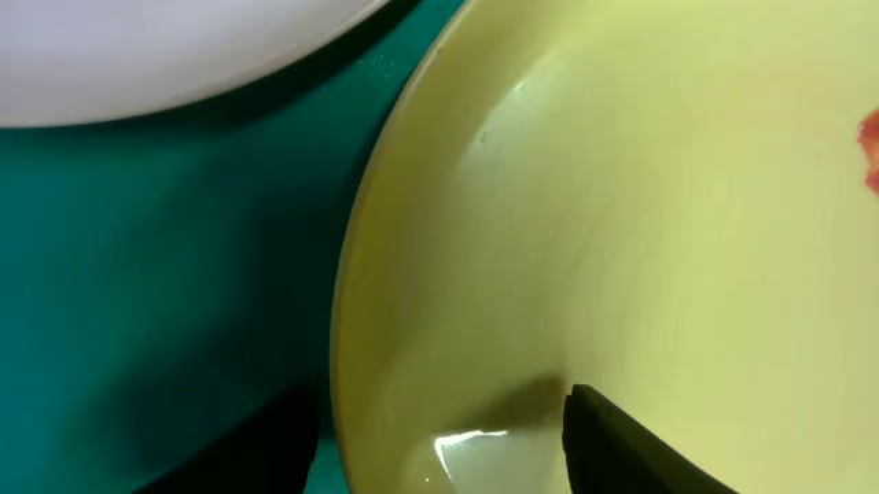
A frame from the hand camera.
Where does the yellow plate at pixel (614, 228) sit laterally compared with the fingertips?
Right: 37 millimetres.
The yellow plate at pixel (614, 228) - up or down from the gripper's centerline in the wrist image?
Up.
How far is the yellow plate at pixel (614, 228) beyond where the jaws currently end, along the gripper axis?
16 millimetres.
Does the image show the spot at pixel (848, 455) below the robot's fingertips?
Yes.
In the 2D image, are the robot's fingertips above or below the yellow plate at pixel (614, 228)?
Below.
